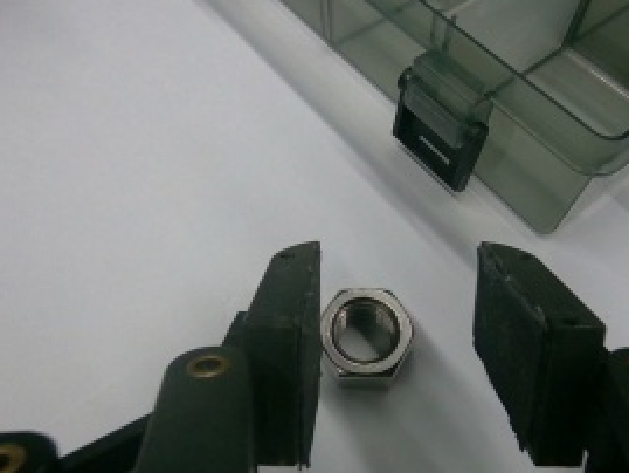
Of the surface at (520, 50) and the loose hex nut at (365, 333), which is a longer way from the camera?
the surface at (520, 50)

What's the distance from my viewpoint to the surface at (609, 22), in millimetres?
161 millimetres

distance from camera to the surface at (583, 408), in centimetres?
6.7 centimetres

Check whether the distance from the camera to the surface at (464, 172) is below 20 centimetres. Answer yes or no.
yes

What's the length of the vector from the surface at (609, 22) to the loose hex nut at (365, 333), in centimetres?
13.2 centimetres

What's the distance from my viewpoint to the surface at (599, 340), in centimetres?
6.5 centimetres

